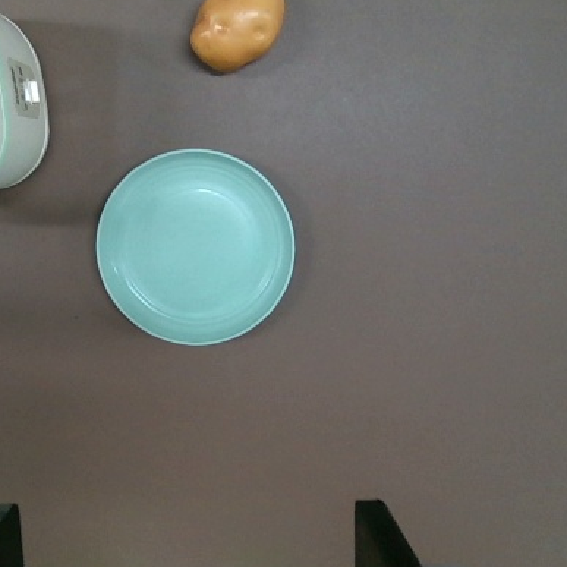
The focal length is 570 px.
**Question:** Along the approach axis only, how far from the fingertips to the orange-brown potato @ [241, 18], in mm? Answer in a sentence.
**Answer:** Looking down the gripper's axis, the fingertips are behind the orange-brown potato @ [241, 18] by 359 millimetres.

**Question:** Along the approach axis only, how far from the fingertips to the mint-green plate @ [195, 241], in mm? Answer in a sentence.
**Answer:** Looking down the gripper's axis, the fingertips are behind the mint-green plate @ [195, 241] by 433 millimetres.

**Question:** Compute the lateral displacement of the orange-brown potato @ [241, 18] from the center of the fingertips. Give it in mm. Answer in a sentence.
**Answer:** In the left-right direction, the orange-brown potato @ [241, 18] is displaced from the claw by 18 millimetres to the right.

